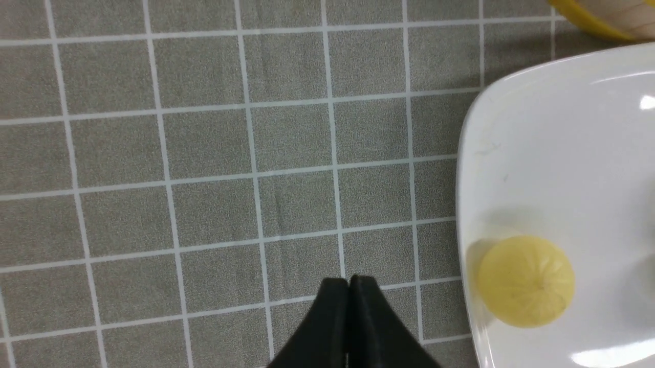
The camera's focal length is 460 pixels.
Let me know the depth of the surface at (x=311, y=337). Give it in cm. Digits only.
8.5

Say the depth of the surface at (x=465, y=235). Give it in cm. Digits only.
28.1

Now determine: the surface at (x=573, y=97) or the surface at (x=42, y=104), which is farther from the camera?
surface at (x=573, y=97)

